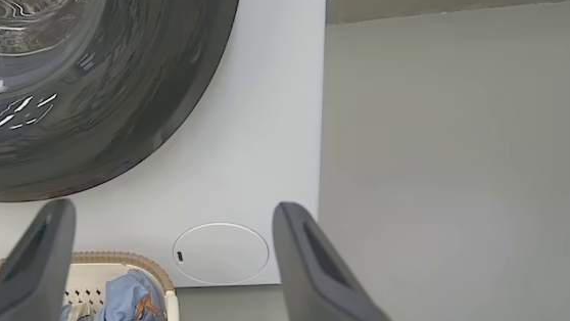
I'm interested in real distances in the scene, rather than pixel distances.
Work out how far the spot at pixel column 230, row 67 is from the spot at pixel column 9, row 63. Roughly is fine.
0.20 m.

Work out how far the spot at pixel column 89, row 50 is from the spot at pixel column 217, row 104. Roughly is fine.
0.12 m.

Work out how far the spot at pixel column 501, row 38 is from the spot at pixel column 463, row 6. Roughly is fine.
0.16 m.

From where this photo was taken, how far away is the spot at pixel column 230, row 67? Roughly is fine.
0.41 m.

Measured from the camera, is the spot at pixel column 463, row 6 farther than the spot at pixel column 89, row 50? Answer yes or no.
Yes.

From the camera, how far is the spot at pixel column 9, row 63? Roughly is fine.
0.42 m.

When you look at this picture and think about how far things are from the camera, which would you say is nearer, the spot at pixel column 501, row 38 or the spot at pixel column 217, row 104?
The spot at pixel column 217, row 104.

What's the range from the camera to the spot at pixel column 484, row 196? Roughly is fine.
0.74 m.

